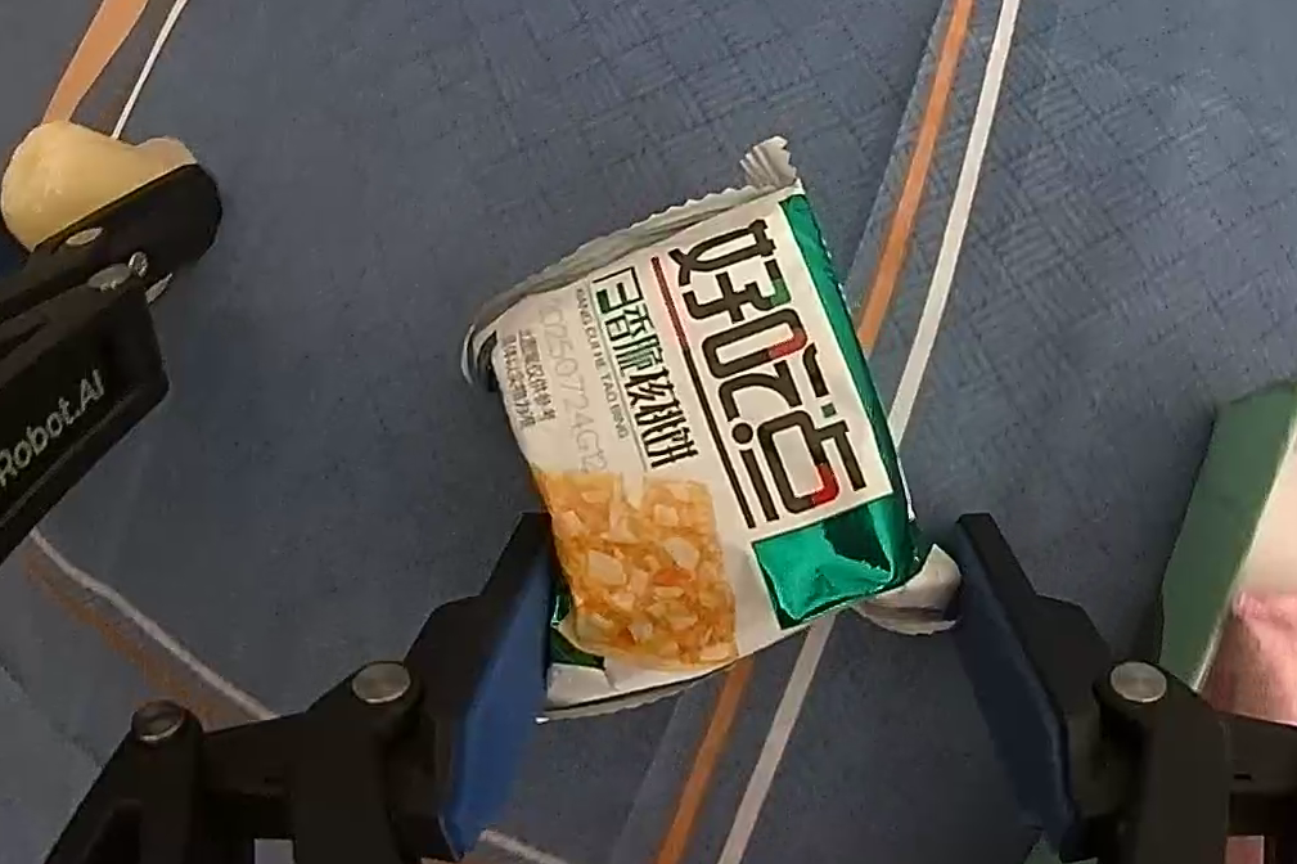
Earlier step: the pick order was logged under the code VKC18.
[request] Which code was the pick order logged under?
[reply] The pick order was logged under the code VKC18.
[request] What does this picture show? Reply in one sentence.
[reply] A wrapped snack with green and white packaging sits between the two jaws of a robot gripper, above a blue surface with orange and white stripes.
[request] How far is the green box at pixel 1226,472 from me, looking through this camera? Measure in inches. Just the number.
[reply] 4.4
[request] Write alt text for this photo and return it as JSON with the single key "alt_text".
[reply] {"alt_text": "A green and white snack packet with Chinese lettering between black and blue gripper jaws, over a blue surface with orange and white lines."}
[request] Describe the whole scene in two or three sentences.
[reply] A gripper with black arms and blue inner pads has a green and white snack packet between its jaws, over a blue patterned surface crossed by orange and white lines. On the left is a black mechanical part marked "Robot.AI", next to a smooth pale yellow object. At the right edge, part of an object with green, white and pink areas is in view.
